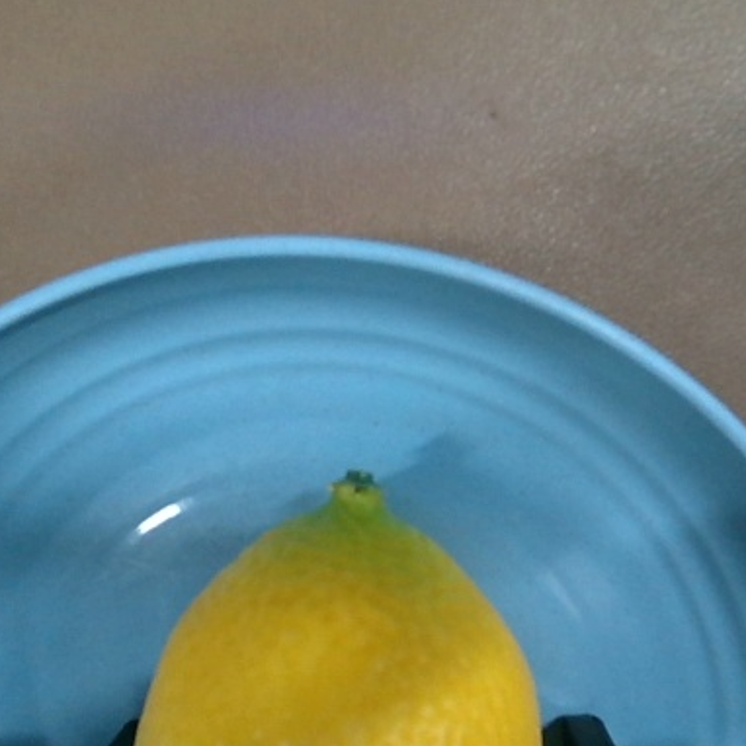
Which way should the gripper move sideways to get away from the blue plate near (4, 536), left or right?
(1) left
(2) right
2

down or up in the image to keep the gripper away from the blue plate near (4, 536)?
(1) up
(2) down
2

